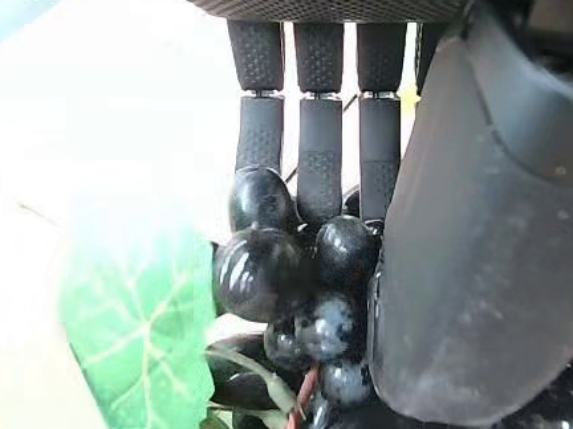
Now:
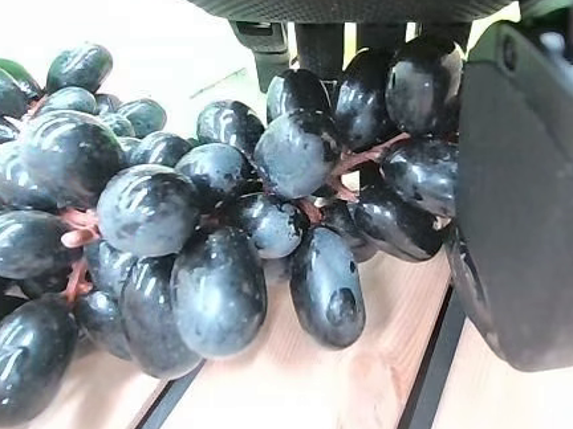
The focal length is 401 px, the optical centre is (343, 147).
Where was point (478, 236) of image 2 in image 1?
on the gripper
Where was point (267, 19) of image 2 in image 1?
on the gripper
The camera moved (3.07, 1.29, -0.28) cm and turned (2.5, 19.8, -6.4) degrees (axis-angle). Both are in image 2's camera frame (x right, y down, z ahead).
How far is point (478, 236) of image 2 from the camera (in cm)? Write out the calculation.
Same point in image 1: it moves with the camera, so can't triangulate
Estimated depth ≈ 7.8 cm
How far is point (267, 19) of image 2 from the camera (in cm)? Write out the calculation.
Same point in image 1: it moves with the camera, so can't triangulate
Estimated depth ≈ 8.5 cm
